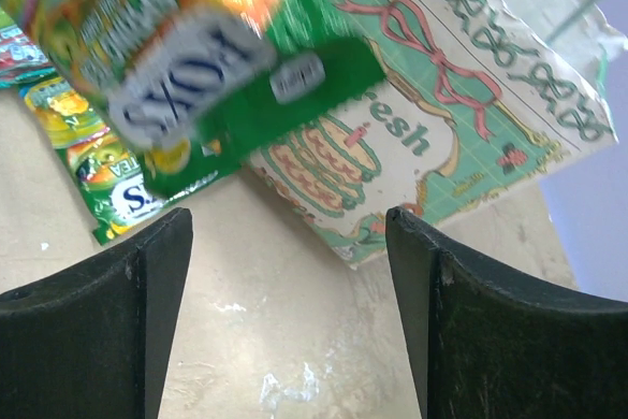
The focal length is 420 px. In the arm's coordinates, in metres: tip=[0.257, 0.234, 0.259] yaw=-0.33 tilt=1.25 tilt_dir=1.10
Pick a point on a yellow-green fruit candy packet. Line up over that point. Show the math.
Yellow-green fruit candy packet: at (175, 15)
Going straight down, the gripper lands at: (175, 274)
Error right in the image ≈ -0.049 m
Error up in the image ≈ 0.050 m
Image right, in the arm's axes = (cos(yaw), sin(yaw)) = (cos(-0.33), sin(-0.33)) = (0.946, -0.324)
Image up, in the arm's axes = (-sin(yaw), cos(yaw)) = (0.324, 0.946)
Move = error right × image right + error up × image up = -0.049 × (0.946, -0.324) + 0.050 × (0.324, 0.946) = (-0.030, 0.063) m
Goal = tip + move = (0.257, 0.234) + (-0.030, 0.063) = (0.227, 0.297) m
Distance to move = √((-0.030)² + 0.063²) = 0.070 m
Lined up to begin with (within 0.02 m)? 0.070 ≥ 0.02, so no
